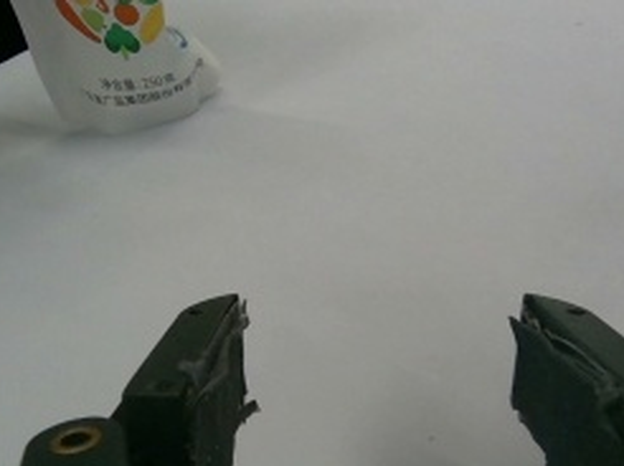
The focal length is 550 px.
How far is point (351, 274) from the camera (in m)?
0.185
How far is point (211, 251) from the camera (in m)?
0.204
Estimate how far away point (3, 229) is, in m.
0.236
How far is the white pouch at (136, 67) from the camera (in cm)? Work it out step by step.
Actual span ≈ 8.3 cm
Opposite edges: (36, 67), (216, 67)
Span in pixels = 216 − 36 = 180 px
Depth = focal length × actual span / span in pixels = 550 × 8.3 / 180 = 25.4 cm
